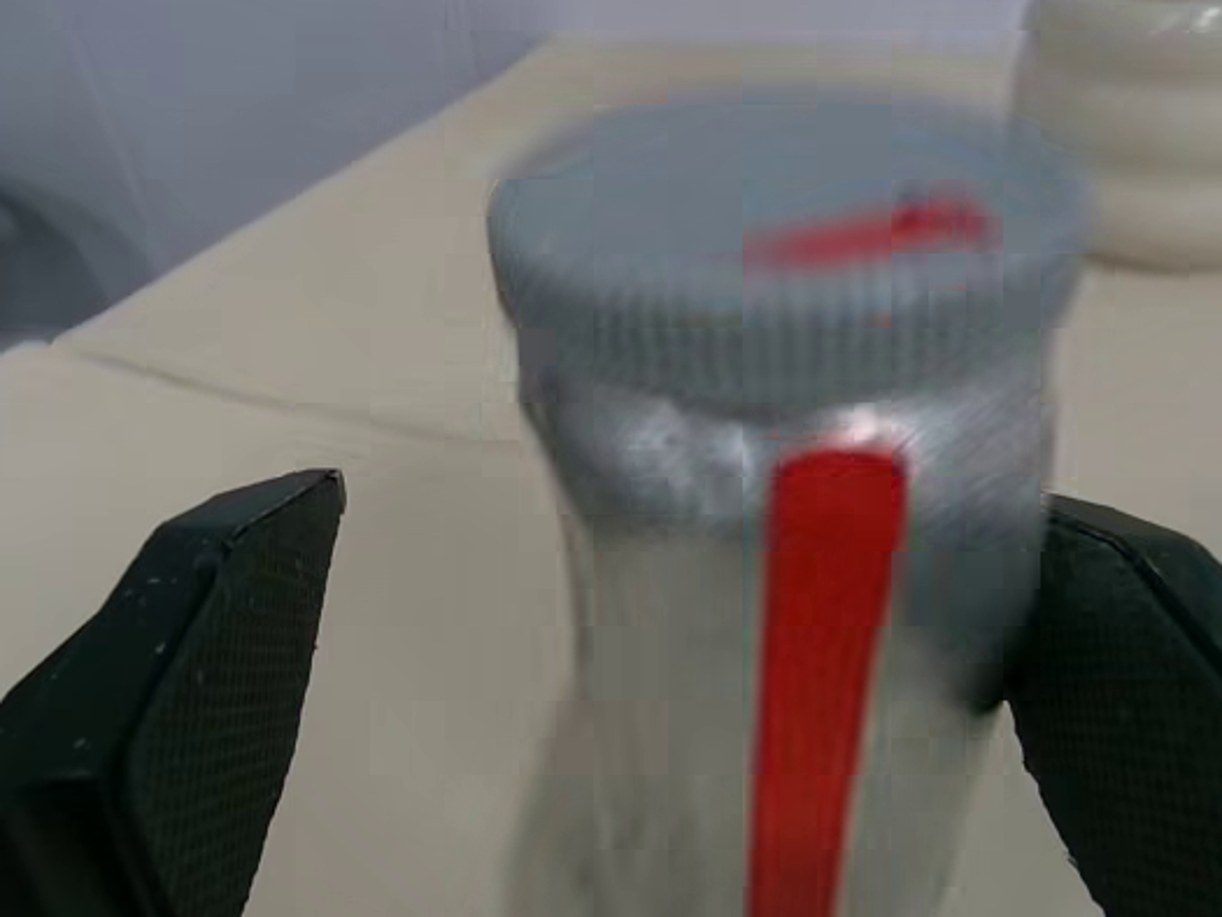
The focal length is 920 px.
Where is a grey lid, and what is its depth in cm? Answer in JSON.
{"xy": [669, 259], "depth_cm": 6.3}
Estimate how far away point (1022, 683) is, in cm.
8.3
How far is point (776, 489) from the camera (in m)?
0.06
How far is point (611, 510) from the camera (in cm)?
7.3
